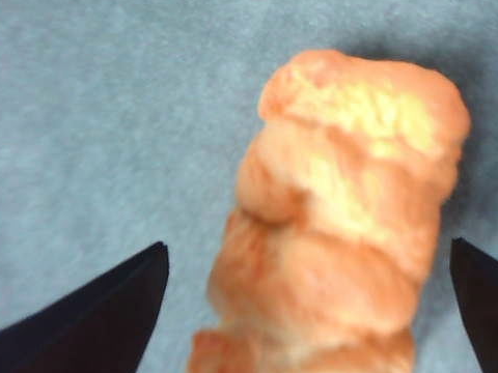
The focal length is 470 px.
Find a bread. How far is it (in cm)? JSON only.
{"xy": [341, 207], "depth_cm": 11.1}
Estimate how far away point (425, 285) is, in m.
0.145
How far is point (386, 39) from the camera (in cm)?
15.1
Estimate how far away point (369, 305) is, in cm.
10.9
